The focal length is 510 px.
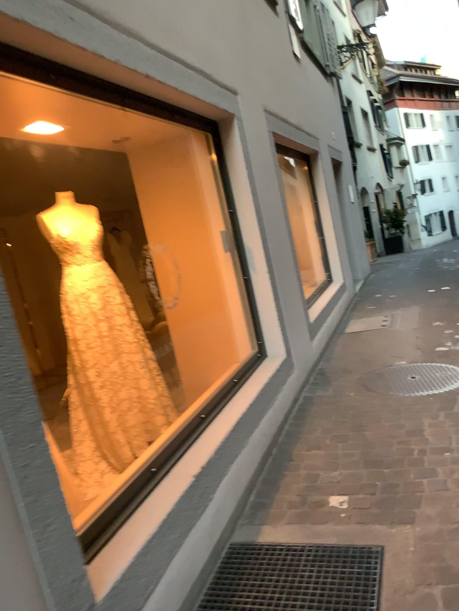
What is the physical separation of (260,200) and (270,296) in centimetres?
69

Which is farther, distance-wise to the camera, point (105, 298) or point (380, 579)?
point (105, 298)

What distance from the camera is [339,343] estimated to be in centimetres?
498

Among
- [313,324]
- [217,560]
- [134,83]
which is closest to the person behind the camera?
[217,560]

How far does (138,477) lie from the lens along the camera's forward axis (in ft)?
6.75

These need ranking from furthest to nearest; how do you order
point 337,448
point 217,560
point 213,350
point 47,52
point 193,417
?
point 213,350 > point 337,448 > point 193,417 > point 217,560 > point 47,52

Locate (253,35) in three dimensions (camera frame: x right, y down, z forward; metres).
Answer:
(0.21, -2.19, 4.22)

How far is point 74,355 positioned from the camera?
320 centimetres

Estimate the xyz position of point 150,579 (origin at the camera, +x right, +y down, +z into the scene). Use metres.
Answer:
(-0.26, 0.92, 1.66)

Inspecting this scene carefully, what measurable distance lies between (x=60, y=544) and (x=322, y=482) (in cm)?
154

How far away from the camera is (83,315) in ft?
10.4

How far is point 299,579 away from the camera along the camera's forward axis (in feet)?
6.24

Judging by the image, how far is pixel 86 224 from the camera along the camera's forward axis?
3.19 metres

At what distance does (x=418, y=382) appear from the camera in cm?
353

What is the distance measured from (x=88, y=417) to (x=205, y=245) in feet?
4.62

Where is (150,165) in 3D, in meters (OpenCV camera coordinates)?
(-0.55, -0.96, 3.61)

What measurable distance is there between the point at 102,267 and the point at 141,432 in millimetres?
1072

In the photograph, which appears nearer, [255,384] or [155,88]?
[155,88]

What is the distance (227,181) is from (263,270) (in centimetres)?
66

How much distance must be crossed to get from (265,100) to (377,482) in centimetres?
318

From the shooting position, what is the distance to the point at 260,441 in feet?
9.28

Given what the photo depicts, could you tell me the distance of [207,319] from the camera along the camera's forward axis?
3.70 m
